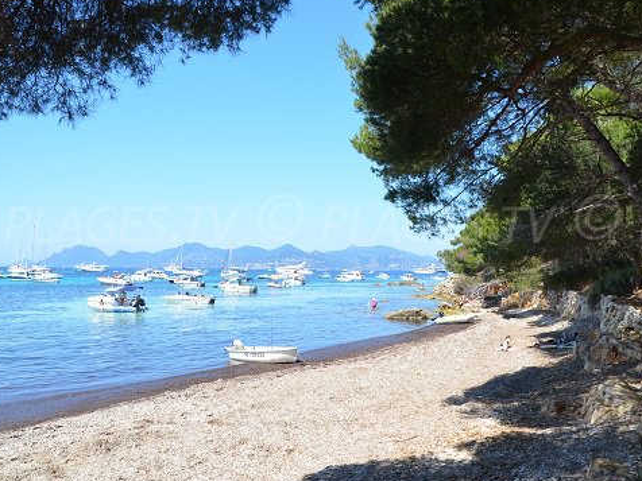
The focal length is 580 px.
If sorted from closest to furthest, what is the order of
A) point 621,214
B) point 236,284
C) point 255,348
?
1. point 621,214
2. point 255,348
3. point 236,284

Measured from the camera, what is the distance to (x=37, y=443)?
1046 cm

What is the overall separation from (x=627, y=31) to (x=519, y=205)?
485cm

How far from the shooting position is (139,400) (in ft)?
47.9

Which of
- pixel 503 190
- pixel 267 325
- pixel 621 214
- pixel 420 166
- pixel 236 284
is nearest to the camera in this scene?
pixel 420 166

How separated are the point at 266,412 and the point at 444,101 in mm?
8359

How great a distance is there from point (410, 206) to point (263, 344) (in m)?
20.3

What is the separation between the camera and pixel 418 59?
16.8 ft

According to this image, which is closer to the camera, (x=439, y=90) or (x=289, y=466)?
(x=439, y=90)

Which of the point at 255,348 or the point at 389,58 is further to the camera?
the point at 255,348

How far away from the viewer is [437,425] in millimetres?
8964

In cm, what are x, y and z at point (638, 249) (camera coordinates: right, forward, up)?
(1063, 1952, -32)

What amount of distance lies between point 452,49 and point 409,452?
5133 mm

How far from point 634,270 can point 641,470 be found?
18060 mm

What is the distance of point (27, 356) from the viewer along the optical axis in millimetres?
23917

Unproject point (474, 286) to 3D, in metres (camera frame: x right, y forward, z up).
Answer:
(14.06, 53.49, -4.22)

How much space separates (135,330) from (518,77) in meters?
31.3

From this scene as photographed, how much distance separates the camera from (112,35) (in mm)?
5103

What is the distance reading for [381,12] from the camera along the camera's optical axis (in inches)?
232

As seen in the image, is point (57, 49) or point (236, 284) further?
point (236, 284)

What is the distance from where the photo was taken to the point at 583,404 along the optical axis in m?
8.15

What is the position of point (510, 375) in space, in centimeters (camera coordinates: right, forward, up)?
(436, 1337, -310)

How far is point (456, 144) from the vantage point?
661cm
